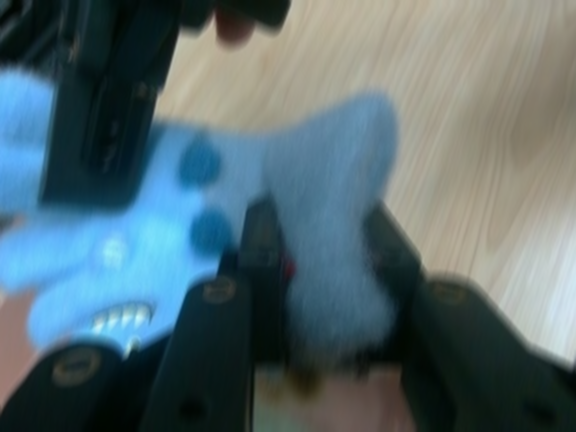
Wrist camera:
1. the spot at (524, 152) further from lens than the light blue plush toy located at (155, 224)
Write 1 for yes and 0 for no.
1
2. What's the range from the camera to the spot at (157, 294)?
9.9 centimetres
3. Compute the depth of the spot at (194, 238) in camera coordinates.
9.5 centimetres
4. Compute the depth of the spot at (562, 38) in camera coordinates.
28.1 centimetres
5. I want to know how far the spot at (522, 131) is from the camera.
25.8 centimetres
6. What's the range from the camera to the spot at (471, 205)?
24.5 centimetres
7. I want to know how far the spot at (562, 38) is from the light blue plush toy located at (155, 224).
31.8 centimetres
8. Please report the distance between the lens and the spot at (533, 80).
27.2 centimetres
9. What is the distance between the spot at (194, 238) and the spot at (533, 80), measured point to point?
27.9 centimetres
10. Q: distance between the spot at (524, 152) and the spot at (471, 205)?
5.1 centimetres
